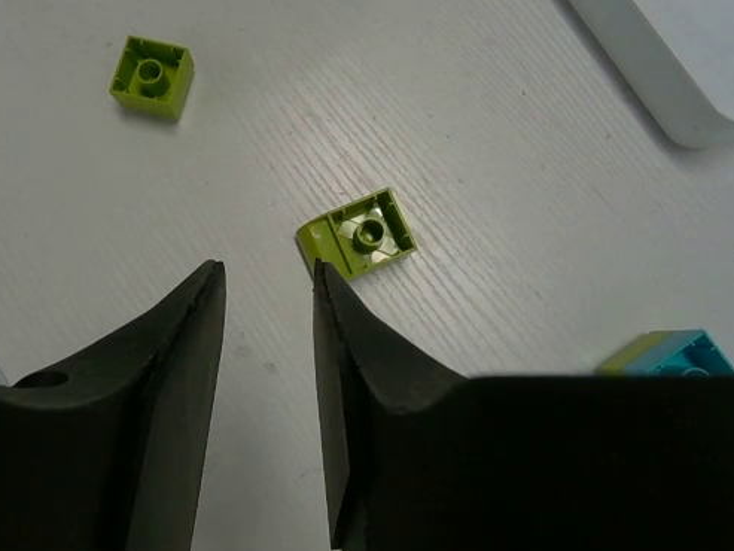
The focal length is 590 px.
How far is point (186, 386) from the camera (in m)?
0.102
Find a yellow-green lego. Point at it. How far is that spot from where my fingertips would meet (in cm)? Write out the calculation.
Where the fingertips would meet: pixel (267, 276), depth: about 14.9 cm
Yellow-green lego: pixel (154, 69), depth: about 29.3 cm
Ahead = object depth - fingertip depth = 29.3 - 14.9 = 14.4 cm
Right of the fingertips: about -6.3 cm
Down from the fingertips: about -8.8 cm
Distance = sqrt(ahead^2 + right^2 + down^2) = sqrt(14.4^2 + (-6.3)^2 + (-8.8)^2) = 18.0 cm
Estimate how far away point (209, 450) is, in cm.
26.7
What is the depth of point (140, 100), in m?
0.287
